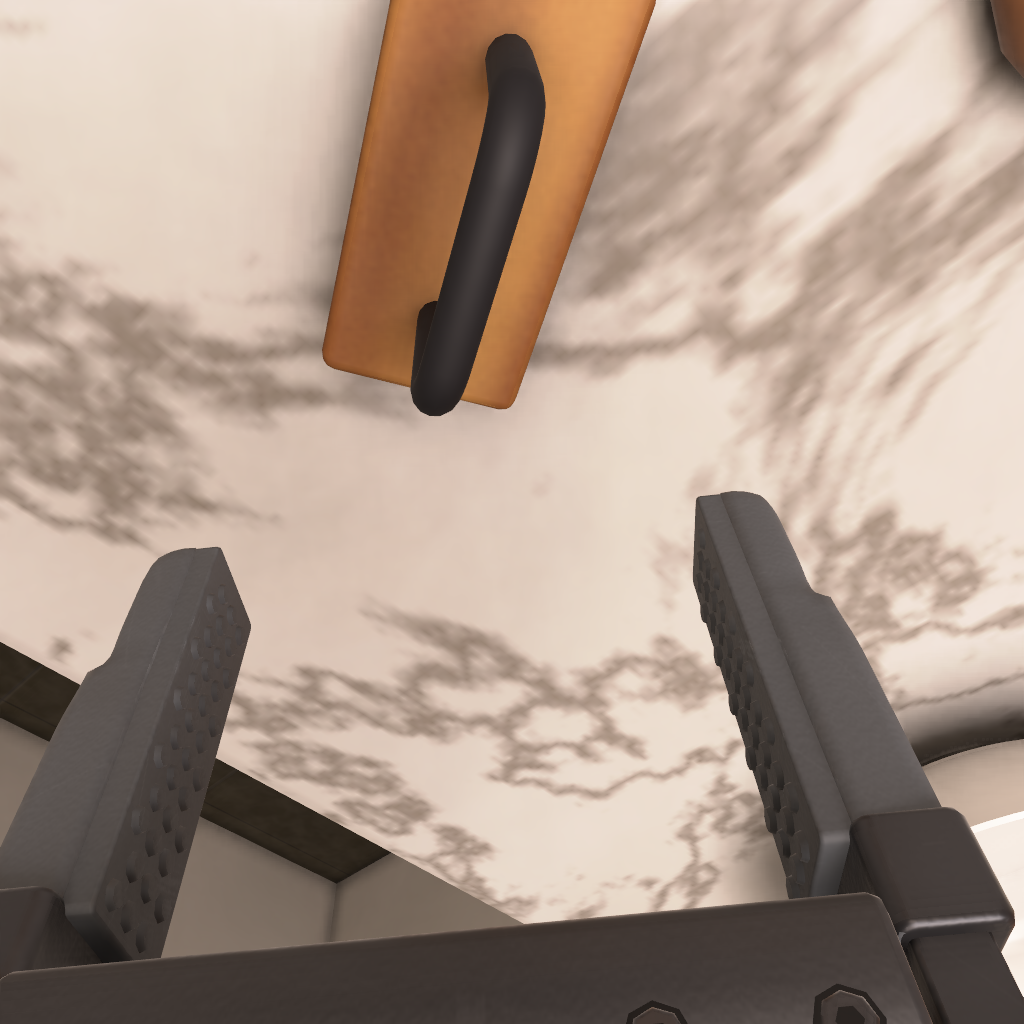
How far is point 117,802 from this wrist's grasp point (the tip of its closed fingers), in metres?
0.057

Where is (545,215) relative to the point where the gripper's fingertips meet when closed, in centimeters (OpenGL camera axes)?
(1.5, 7.6, -6.9)

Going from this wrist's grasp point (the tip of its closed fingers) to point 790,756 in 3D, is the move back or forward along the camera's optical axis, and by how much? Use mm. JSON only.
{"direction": "back", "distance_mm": 42}

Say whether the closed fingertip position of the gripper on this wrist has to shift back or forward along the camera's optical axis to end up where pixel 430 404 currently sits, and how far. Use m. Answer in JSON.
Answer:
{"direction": "forward", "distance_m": 0.043}

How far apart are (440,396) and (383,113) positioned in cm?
6.5

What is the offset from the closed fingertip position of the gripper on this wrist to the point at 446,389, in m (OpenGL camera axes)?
(-0.006, 0.032, -0.039)

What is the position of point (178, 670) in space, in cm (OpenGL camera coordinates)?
(-4.1, -2.0, -10.7)

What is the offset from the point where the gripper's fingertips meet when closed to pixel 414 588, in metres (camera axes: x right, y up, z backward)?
(-0.026, -0.019, -0.166)

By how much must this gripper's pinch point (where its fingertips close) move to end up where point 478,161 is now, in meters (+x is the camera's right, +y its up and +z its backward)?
(0.002, 0.067, -0.016)

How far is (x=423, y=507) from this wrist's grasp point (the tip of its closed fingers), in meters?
0.147

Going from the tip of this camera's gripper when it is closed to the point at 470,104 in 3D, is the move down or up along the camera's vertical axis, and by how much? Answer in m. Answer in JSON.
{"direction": "up", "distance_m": 0.094}

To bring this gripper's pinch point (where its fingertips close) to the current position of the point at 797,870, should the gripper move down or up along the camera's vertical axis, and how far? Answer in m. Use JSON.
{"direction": "down", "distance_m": 0.029}

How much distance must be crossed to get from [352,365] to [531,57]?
87 millimetres

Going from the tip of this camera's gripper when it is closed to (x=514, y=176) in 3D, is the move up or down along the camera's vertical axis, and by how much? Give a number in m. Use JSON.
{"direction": "up", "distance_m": 0.064}

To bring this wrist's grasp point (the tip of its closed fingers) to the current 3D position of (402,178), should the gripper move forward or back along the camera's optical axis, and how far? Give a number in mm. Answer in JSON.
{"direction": "forward", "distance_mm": 62}

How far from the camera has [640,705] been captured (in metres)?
0.338

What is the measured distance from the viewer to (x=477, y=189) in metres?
0.147

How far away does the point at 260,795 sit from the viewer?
74.47 inches

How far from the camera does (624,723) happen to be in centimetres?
34.4

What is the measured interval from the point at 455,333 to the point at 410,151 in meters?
0.054
